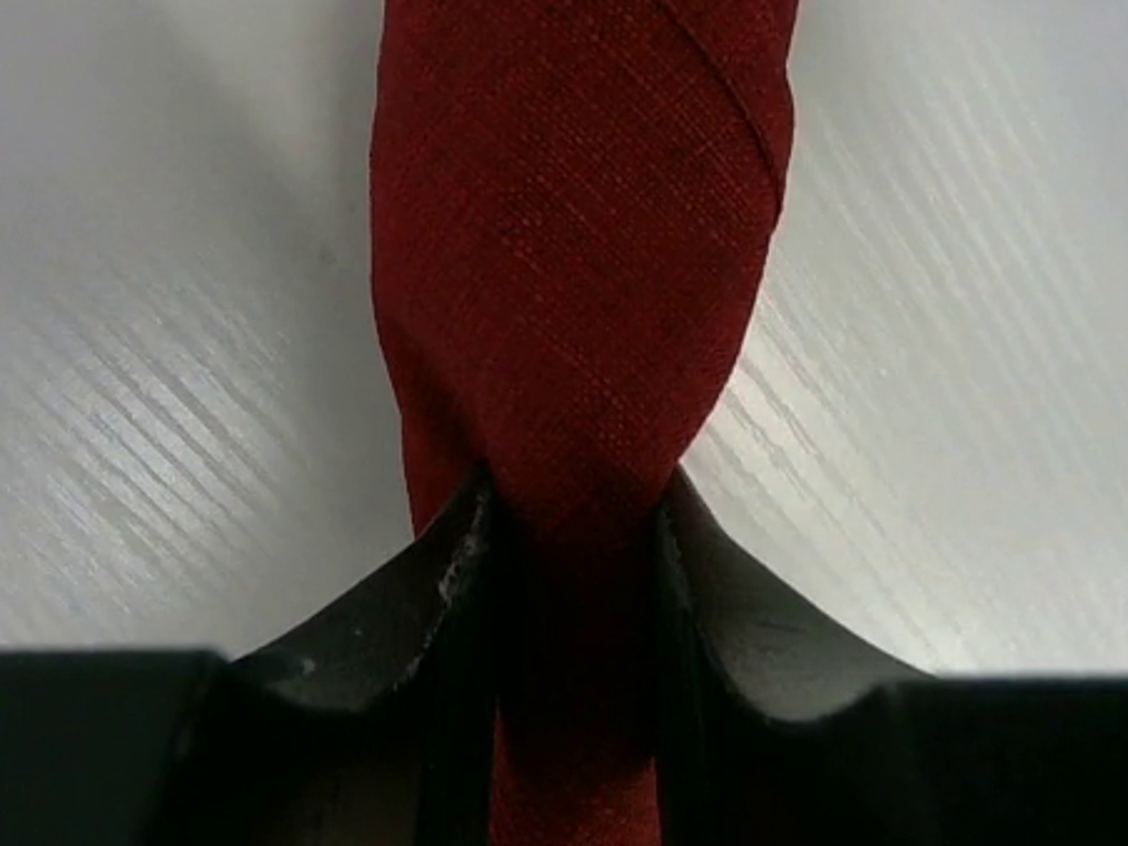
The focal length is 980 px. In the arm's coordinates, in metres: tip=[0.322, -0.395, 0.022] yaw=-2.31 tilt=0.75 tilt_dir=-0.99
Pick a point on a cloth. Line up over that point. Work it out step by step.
Cloth: at (585, 123)
Spot straight below the gripper: (569, 460)
Gap right in the picture ≈ -0.003 m
Gap up in the picture ≈ 0.049 m
Picture right, in the arm's axes = (cos(yaw), sin(yaw)) = (cos(-2.31), sin(-2.31)) = (-0.674, -0.739)
Picture up, in the arm's axes = (-sin(yaw), cos(yaw)) = (0.739, -0.674)
Move = gap right * picture right + gap up * picture up = -0.003 * (-0.674, -0.739) + 0.049 * (0.739, -0.674) = (0.038, -0.031) m
New position = tip + move = (0.322, -0.395) + (0.038, -0.031) = (0.360, -0.426) m
Distance to move = sqrt(0.038^2 + (-0.031)^2) = 0.049 m
Lined up already (within 0.02 m)? 0.049 >= 0.02, so no
